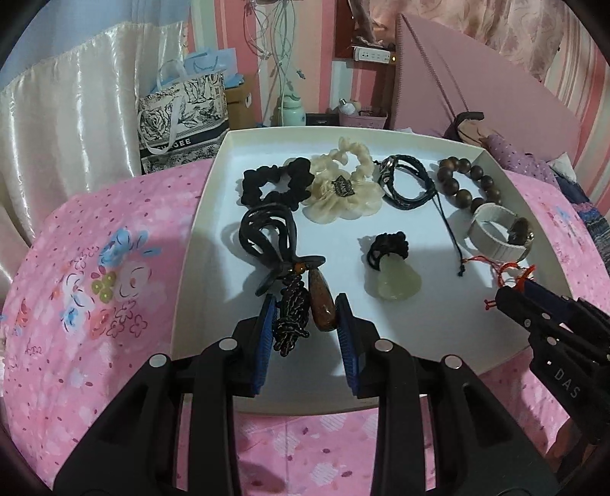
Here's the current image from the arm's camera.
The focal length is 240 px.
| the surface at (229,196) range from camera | 20.2 centimeters |
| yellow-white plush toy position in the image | No yellow-white plush toy visible |
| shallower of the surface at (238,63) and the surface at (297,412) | The surface at (297,412) |
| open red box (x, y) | Not visible |
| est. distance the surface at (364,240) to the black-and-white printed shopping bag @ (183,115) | 52.8 centimeters |
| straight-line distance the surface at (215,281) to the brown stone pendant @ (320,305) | 8.4 centimeters |
